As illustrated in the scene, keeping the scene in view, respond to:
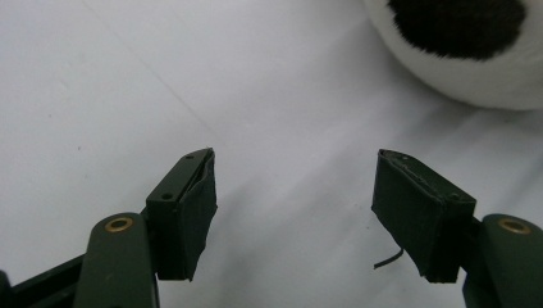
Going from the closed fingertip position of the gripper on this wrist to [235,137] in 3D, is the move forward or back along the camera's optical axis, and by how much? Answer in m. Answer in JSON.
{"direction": "forward", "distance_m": 0.023}

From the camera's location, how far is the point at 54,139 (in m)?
0.14

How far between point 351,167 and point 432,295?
0.190 feet

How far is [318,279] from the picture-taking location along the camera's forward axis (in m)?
0.11

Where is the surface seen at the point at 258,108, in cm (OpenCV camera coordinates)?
(-0.7, -2.4, 14.4)

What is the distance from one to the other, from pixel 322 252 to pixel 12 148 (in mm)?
154

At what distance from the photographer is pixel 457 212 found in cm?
6.7

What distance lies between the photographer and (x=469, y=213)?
0.07 m

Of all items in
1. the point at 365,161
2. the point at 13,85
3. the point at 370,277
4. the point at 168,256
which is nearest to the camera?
the point at 168,256

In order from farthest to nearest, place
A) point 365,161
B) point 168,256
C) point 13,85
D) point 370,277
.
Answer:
point 13,85
point 365,161
point 370,277
point 168,256

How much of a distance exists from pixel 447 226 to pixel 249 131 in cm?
9.3

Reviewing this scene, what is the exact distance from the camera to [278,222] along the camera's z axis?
11.7 centimetres

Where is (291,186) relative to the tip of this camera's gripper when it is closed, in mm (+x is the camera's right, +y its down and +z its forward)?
(-1, 7, 11)

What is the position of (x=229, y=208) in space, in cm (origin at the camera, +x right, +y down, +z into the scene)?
(-1.8, 2.3, 12.0)

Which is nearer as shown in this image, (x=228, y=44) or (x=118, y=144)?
(x=118, y=144)

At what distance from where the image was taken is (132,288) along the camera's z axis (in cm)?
5.0

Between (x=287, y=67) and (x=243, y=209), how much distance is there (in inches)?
3.33

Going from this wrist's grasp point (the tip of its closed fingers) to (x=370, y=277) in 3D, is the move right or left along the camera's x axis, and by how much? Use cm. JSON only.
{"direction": "right", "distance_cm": 2.8}

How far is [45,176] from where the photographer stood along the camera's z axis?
127 millimetres

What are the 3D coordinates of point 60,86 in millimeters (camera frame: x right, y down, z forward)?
(-116, -37, 152)

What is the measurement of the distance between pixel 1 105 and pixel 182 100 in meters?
0.10

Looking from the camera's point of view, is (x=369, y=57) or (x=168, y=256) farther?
(x=369, y=57)

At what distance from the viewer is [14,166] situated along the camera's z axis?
0.13m

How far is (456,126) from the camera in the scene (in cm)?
13.7

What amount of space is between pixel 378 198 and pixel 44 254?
132 mm

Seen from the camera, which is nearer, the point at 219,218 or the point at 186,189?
the point at 186,189

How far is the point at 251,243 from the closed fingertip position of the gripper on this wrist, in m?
0.03
